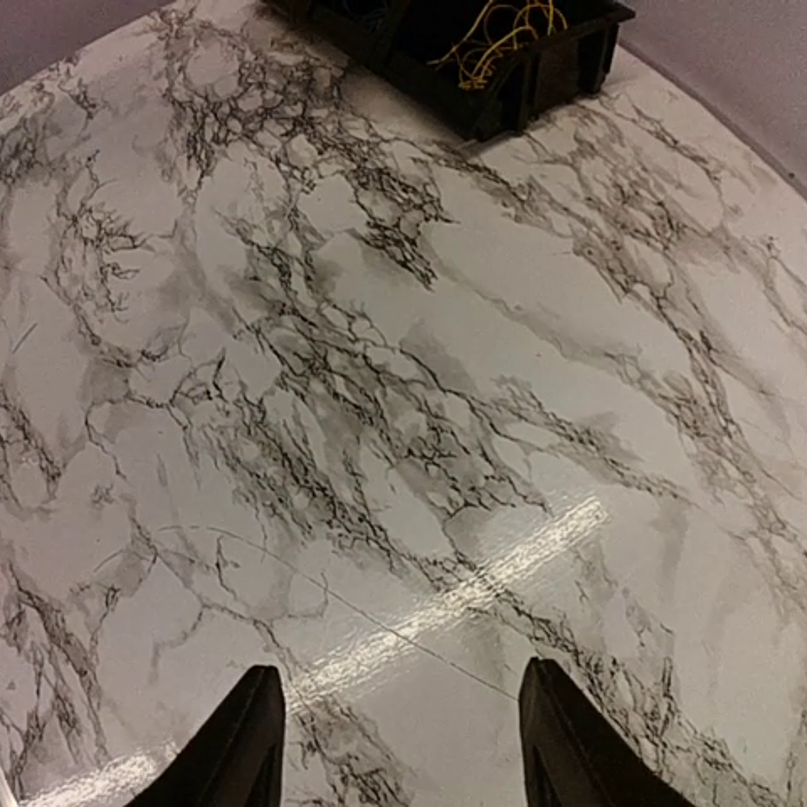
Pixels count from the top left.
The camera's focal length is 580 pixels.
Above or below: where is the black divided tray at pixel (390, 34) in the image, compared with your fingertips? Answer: Above
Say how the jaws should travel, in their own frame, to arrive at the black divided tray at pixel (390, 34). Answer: 4 millimetres left, 171 millimetres up, 412 millimetres forward
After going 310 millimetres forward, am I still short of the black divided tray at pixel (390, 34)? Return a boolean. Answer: True
